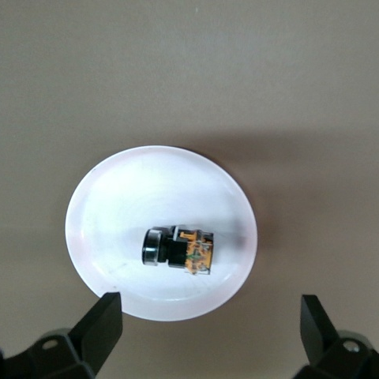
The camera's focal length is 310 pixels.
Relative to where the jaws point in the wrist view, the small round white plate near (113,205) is 1 in up.
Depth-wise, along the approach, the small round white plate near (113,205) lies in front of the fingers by 6 in.
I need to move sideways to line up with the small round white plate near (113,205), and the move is 4 in left.
